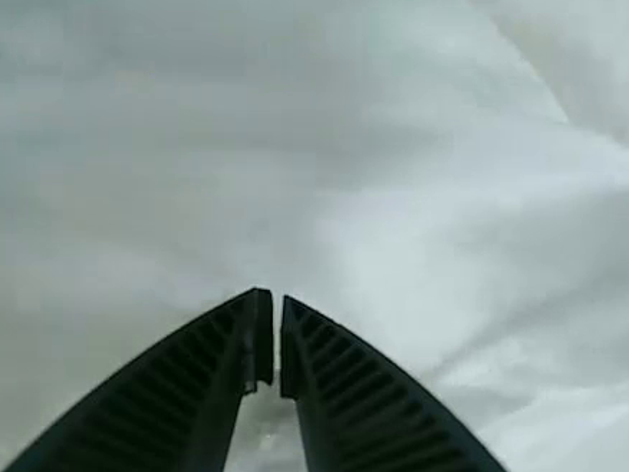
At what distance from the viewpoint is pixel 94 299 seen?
0.531 feet

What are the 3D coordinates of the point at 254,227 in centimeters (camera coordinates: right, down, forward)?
(-1.5, -0.2, 15.7)

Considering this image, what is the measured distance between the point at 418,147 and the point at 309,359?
0.205 feet

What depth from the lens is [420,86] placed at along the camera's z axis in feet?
0.478

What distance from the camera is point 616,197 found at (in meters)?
0.154

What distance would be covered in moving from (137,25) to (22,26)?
0.083 ft

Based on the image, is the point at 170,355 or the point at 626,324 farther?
the point at 626,324

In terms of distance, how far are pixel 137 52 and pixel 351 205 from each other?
0.060m

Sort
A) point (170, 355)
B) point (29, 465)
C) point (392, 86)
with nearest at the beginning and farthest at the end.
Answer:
point (29, 465) → point (170, 355) → point (392, 86)

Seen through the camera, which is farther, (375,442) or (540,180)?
(540,180)

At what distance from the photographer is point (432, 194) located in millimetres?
154

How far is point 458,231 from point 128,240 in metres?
0.080

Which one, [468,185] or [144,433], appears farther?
[468,185]

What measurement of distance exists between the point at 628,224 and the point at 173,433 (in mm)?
119

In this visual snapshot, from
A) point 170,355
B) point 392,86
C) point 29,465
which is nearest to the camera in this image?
point 29,465

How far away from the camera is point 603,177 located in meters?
0.152

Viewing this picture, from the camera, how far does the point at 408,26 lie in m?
0.141

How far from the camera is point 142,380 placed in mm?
104

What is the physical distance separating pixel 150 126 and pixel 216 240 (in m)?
0.031

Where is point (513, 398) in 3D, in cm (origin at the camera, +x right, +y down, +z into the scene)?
(5.2, 4.3, 17.2)

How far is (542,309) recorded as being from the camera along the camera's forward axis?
16.4 cm

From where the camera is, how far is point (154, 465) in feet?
0.285

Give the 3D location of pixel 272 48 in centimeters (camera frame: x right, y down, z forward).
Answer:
(-0.9, -4.2, 14.3)
